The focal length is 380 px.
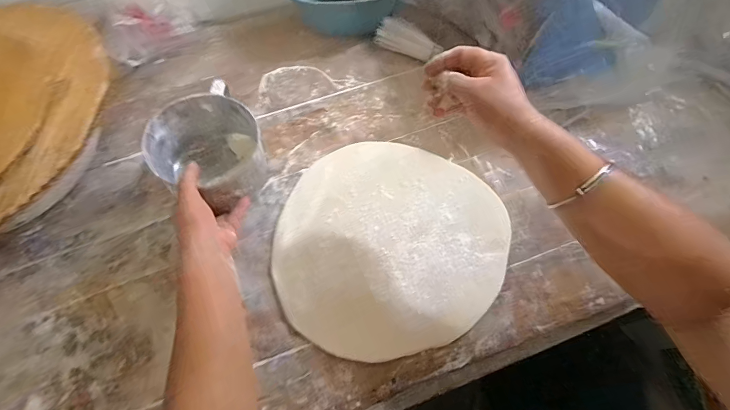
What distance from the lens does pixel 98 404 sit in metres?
0.46

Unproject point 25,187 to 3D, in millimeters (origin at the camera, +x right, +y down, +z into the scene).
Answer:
(-387, -20, 428)

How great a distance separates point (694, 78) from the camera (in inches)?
24.99

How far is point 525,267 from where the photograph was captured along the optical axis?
510 mm

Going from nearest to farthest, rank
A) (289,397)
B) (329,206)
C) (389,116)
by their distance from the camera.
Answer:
(289,397), (329,206), (389,116)

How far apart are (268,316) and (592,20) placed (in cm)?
57.6

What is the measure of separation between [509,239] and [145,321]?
0.51m

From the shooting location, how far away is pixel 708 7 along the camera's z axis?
0.65m

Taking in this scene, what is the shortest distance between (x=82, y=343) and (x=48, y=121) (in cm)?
28.0

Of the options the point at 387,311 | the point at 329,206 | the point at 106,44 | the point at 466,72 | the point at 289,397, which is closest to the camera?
the point at 466,72

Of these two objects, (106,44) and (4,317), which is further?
(106,44)

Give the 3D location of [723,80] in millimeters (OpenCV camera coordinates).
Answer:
(596, -208, 624)

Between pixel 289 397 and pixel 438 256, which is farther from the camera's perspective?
pixel 438 256

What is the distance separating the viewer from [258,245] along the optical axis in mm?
536

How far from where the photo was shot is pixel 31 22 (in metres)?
0.57

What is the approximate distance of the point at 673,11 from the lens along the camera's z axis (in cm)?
67.8

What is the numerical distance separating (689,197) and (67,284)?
91.8 cm

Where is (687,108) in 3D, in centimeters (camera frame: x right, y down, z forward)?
(54.8, -16.5, 63.8)

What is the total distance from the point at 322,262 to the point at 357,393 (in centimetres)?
16.9

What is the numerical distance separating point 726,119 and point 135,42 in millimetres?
1058

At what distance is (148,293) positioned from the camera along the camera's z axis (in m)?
0.51

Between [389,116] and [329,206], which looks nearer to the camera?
[329,206]

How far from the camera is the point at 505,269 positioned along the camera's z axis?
51.0 cm
